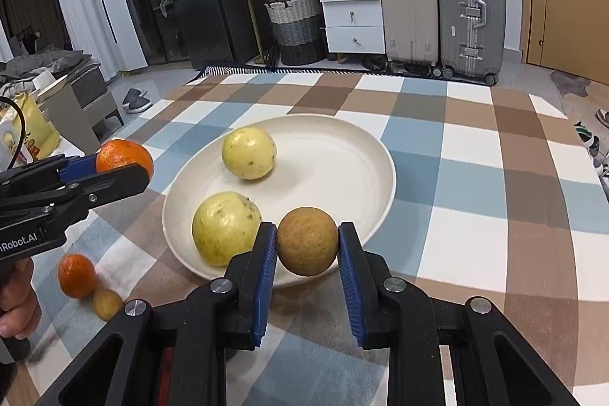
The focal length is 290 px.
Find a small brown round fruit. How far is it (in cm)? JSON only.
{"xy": [307, 240], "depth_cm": 11.9}
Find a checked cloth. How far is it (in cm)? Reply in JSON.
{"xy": [480, 193], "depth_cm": 25.3}
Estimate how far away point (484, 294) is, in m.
0.17
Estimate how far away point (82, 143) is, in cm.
126.1
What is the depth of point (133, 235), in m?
0.29
